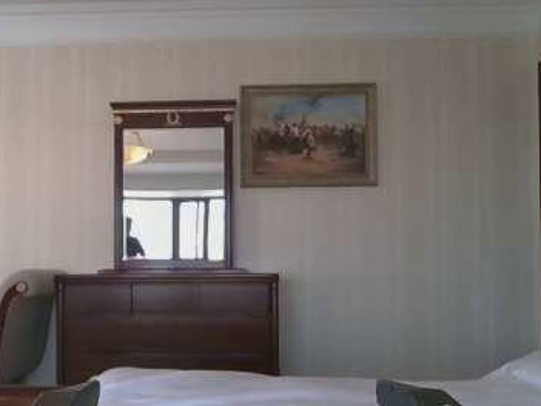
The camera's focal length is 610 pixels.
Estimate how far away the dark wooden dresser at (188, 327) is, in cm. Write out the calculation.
True span: about 111.8 cm
Endpoints: (57, 327), (276, 327)
Span in pixels = 276 - 57 = 219 px
Distance from the camera = focal length * true span / span in pixels = 610 * 111.8 / 219 = 311.4 cm
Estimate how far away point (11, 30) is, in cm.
363.4
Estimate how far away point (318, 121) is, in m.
3.560
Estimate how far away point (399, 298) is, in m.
3.528
